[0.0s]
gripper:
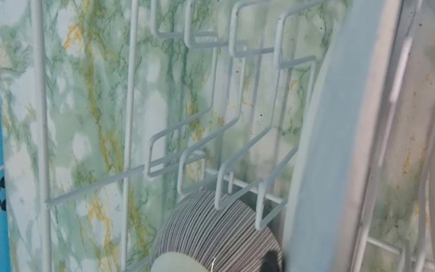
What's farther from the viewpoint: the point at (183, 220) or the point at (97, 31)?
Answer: point at (97, 31)
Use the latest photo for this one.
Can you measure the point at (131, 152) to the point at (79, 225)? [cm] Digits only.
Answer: 13.9
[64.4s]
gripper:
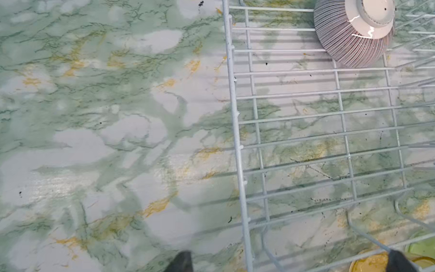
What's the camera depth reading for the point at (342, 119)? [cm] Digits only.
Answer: 40.4
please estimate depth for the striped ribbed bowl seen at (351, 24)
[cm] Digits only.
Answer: 34.0
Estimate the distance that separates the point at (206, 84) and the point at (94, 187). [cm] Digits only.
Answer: 14.3
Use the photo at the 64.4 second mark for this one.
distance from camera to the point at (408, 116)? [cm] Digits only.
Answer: 42.5
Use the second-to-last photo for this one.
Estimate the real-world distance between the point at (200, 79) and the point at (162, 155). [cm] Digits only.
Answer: 8.7
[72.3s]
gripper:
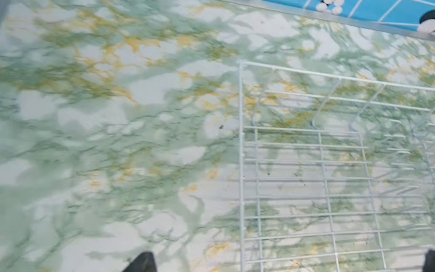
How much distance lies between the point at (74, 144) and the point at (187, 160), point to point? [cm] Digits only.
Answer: 14.6
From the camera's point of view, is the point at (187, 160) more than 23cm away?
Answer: Yes.
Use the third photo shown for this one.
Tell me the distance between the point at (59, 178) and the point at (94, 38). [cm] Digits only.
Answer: 20.5
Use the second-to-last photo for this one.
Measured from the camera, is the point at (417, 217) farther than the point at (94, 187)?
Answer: Yes.
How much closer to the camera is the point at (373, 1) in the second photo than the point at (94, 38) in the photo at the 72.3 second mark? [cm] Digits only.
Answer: 21.8
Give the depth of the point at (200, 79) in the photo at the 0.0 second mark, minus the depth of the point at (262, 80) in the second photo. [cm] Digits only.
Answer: -11.2
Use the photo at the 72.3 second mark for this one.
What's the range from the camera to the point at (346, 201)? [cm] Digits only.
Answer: 52.1
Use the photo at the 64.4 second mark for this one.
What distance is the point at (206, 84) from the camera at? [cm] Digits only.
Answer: 37.6
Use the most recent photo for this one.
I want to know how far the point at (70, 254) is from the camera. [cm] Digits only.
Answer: 44.6
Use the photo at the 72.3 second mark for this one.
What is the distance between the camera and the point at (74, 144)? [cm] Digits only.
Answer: 48.8
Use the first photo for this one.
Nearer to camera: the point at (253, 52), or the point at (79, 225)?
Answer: point at (253, 52)
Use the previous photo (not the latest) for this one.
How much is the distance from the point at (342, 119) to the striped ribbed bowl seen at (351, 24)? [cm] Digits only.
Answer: 12.0
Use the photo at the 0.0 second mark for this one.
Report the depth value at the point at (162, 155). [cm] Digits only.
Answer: 32.8
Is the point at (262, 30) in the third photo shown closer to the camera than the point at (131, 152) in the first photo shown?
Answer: No.
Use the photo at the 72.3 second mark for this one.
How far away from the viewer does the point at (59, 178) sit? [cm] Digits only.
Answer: 47.2
